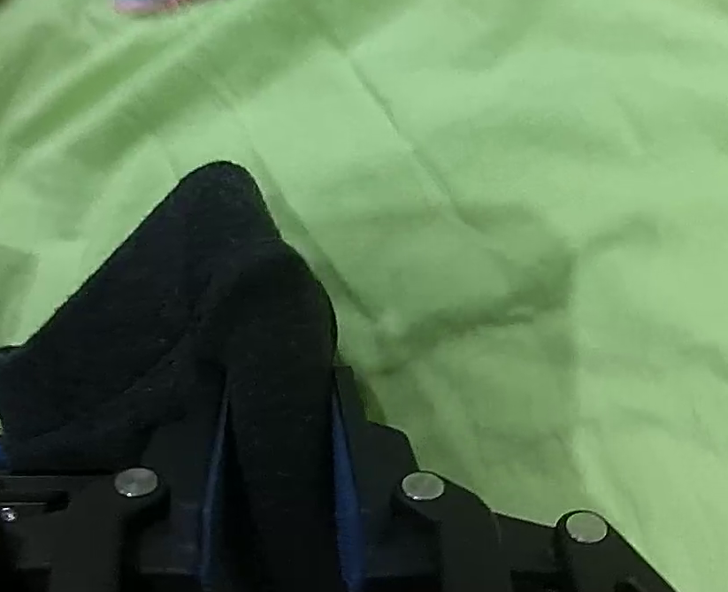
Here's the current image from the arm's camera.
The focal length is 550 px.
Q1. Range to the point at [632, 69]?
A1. The range from the camera to the point at [632, 69] is 12.5 cm.

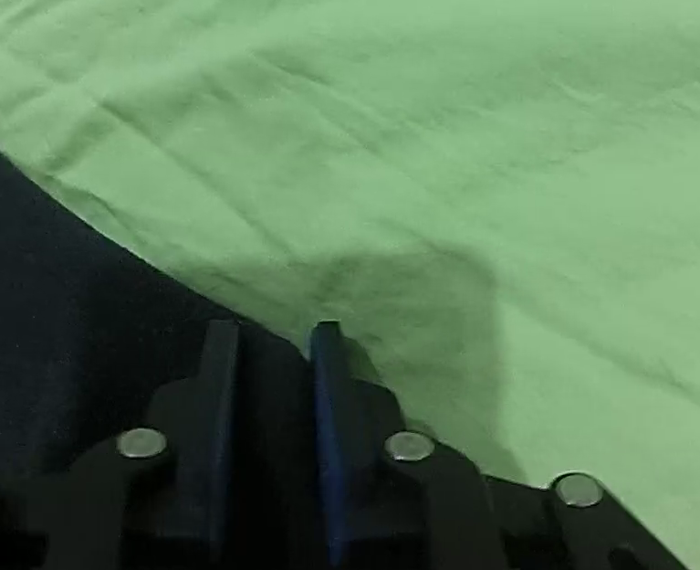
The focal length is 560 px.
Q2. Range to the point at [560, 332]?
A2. The range from the camera to the point at [560, 332] is 11.3 cm.

